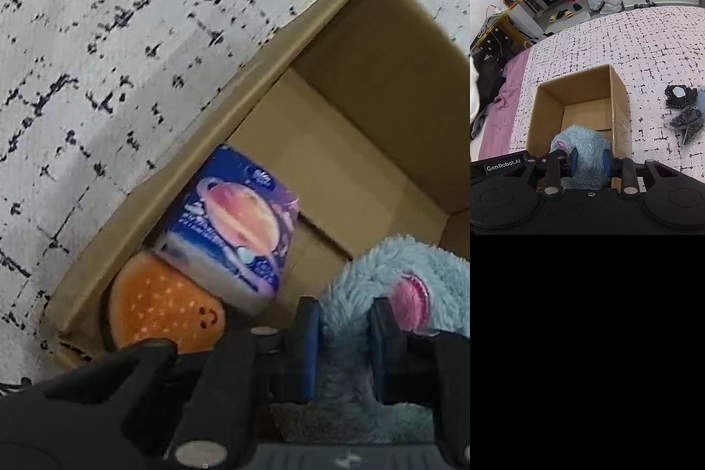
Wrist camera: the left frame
<question>From the camera's point of view, is the purple planet-print pack at x=234, y=227 more than 40 cm away?
A) Yes B) No</question>
<answer>B)</answer>
<question>Depth check: is the orange burger-shaped cushion at x=160, y=310 in front of the surface at x=453, y=299 from the camera's point of view?
A) No B) Yes</question>
<answer>A)</answer>
<question>does the fluffy blue plush toy at x=419, y=279 sit further than 40 cm away from the lens
A) Yes B) No</question>
<answer>B)</answer>
<question>depth of the surface at x=432, y=81
A) 15.3 cm B) 22.2 cm</question>
<answer>B)</answer>
<question>Distance from camera: which is greater, the surface at x=440, y=111 or the surface at x=466, y=365?
A) the surface at x=466, y=365 B) the surface at x=440, y=111</question>
<answer>B)</answer>
<question>Along the viewing direction, how far away is the surface at x=398, y=271?
A) 15.2 cm B) 23.5 cm</question>
<answer>A)</answer>
